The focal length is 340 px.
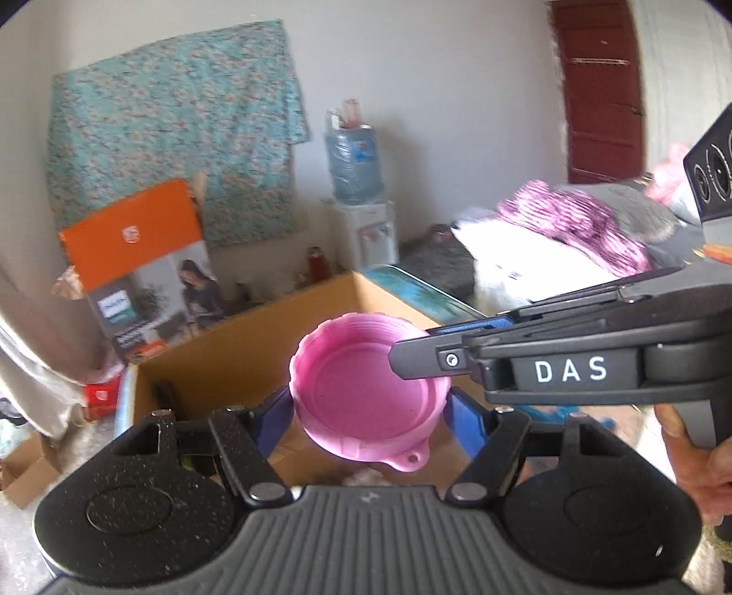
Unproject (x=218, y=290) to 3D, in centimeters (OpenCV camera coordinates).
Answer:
(-51.3, -7.3, 109.0)

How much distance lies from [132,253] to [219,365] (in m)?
0.754

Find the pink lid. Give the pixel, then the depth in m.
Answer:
(366, 403), 0.150 m

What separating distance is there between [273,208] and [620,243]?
1.576 m

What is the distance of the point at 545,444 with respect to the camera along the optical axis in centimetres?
8.3

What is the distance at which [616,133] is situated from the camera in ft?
6.236

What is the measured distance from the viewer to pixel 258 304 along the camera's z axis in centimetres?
168.7

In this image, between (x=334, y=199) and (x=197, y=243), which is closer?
(x=197, y=243)

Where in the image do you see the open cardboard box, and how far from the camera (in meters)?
(256, 357), 0.422 meters

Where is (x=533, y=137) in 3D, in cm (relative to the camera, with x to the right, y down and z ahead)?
(130.1, -137.3, 221.0)

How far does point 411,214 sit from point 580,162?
1.728m

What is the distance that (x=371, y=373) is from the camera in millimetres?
159

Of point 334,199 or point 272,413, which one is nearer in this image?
point 272,413

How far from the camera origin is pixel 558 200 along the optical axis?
56.1cm

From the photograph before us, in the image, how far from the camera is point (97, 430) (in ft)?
3.233

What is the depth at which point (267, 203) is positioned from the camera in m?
1.648

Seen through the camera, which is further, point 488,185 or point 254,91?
point 488,185

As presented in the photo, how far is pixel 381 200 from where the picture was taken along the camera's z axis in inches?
66.25

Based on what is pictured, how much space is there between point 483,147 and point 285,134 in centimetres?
133.5
